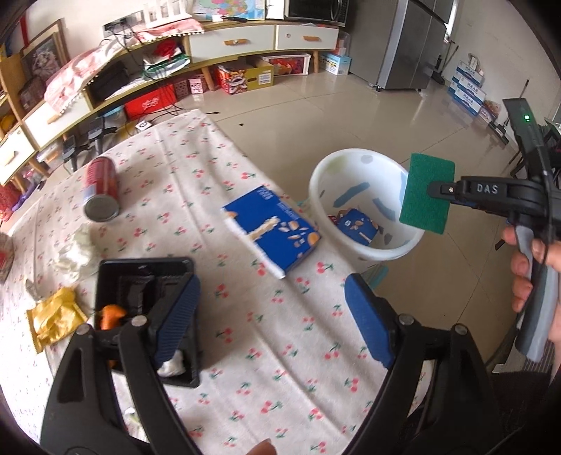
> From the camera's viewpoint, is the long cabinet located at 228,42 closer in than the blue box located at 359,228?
no
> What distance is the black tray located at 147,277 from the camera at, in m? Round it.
about 0.19 m
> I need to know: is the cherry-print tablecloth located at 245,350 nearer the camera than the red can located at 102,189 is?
yes
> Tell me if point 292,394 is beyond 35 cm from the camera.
no
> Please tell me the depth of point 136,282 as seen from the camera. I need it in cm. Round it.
about 19 cm
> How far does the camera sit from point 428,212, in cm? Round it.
about 19 cm
